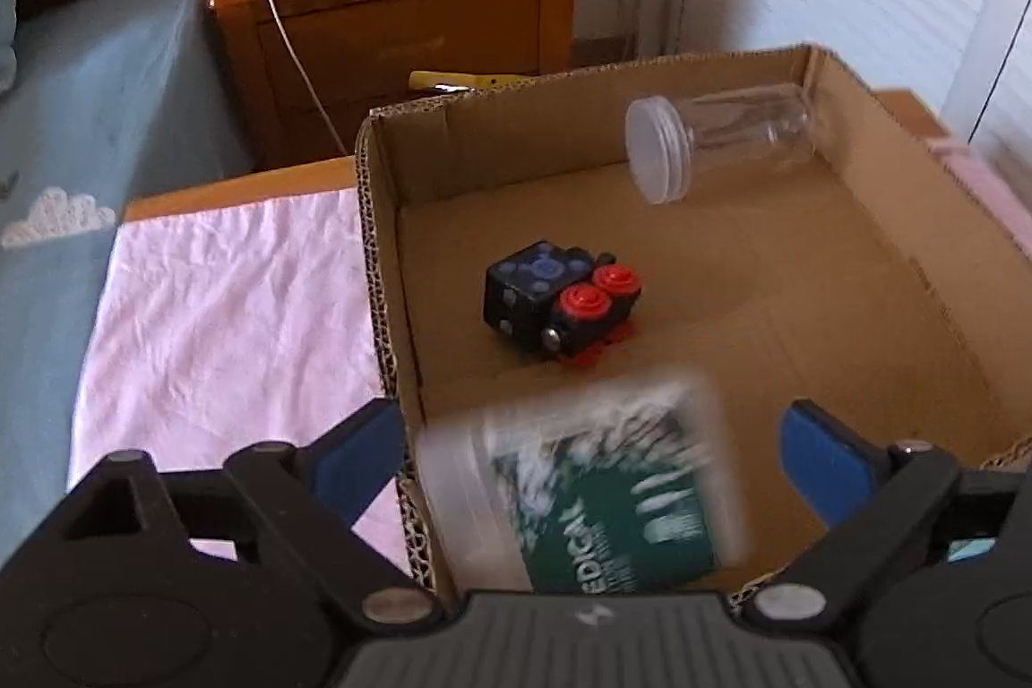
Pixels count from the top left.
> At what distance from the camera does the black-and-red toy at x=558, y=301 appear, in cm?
25.1
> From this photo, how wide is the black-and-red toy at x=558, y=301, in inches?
2.3
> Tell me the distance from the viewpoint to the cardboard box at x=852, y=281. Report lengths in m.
0.301
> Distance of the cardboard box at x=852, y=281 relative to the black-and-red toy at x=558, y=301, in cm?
14.5
